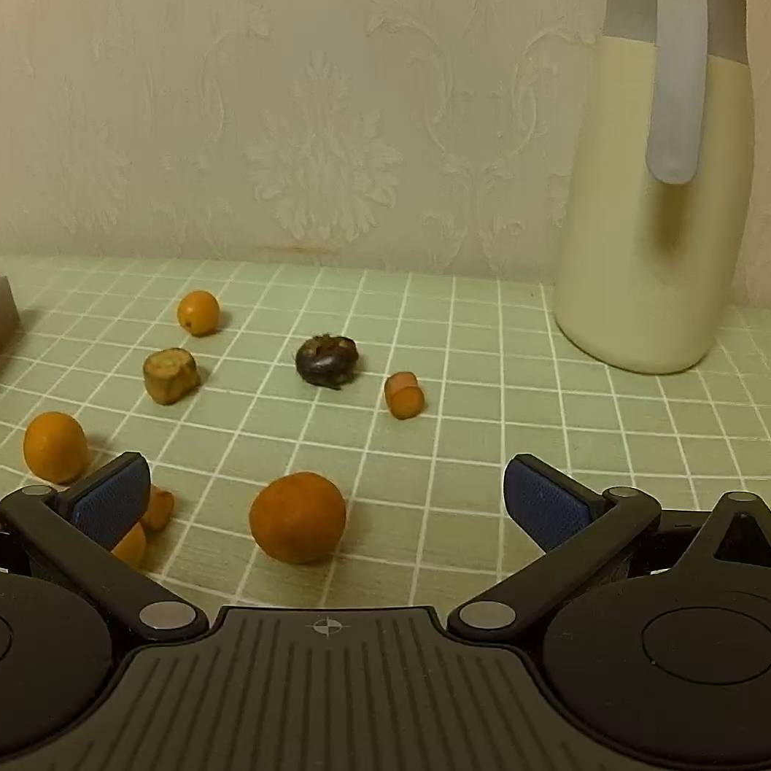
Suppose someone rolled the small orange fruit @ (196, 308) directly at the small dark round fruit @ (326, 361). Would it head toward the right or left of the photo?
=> Right
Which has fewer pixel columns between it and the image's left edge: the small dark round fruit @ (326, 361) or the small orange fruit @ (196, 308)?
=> The small orange fruit
